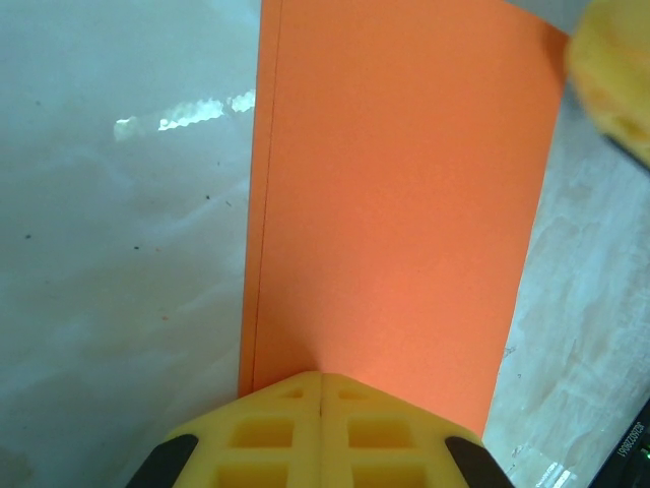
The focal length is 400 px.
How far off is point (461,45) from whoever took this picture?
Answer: ~9.3 centimeters
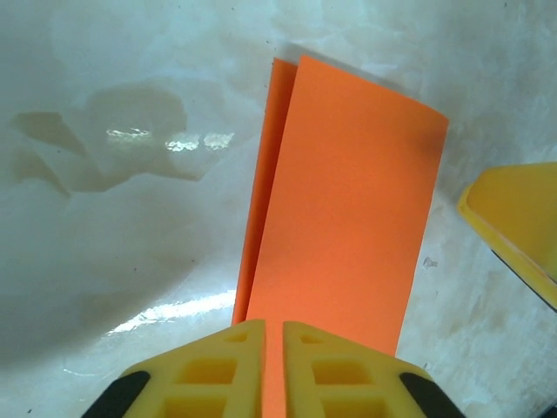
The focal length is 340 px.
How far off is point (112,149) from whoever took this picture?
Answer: ~8.9 centimeters
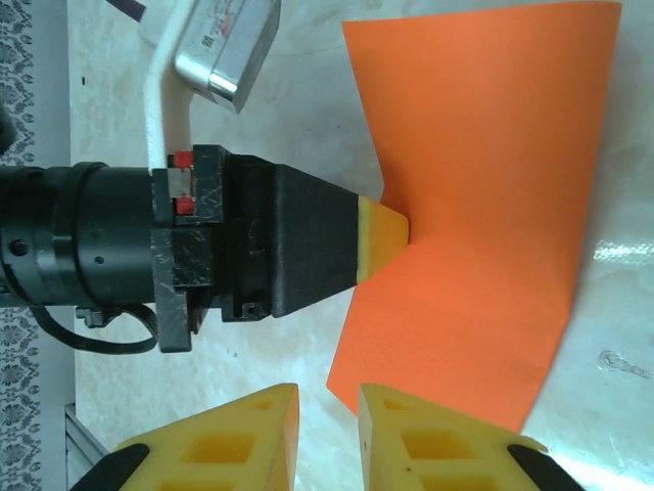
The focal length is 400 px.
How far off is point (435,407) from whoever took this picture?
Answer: ~7.6 centimeters
